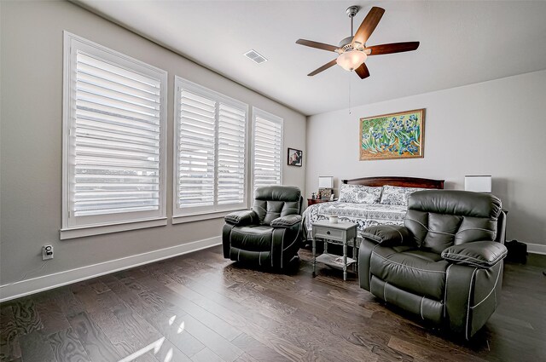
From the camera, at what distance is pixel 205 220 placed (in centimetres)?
385

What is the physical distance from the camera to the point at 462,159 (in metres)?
4.39

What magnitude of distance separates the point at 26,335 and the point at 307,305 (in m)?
2.17

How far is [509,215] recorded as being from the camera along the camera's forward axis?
3.99 m

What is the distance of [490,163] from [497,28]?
2.43 m

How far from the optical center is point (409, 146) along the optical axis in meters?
4.87

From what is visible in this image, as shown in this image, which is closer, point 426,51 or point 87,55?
point 87,55

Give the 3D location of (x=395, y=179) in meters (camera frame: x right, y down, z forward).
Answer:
(2.67, -0.04, 4.95)

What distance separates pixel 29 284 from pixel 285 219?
270 centimetres

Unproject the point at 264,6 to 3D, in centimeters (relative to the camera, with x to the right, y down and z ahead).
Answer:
(-10, -190, 246)

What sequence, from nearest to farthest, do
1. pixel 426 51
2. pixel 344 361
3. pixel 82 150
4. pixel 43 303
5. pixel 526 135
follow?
pixel 344 361 < pixel 43 303 < pixel 82 150 < pixel 426 51 < pixel 526 135

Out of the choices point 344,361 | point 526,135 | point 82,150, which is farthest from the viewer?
point 526,135

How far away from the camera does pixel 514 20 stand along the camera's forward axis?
259 centimetres

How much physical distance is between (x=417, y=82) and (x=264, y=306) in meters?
4.59

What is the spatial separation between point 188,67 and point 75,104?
1.67 meters

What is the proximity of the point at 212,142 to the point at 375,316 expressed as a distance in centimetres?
331

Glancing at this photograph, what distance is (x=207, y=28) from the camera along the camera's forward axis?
9.31 feet

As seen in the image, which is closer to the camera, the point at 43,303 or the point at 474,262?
the point at 474,262

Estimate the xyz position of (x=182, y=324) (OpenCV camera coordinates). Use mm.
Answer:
(-723, 1152, 1821)

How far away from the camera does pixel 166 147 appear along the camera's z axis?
3.29 meters

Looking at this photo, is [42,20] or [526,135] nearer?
[42,20]

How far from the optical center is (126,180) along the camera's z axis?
289cm

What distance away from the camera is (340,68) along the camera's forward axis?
372 cm
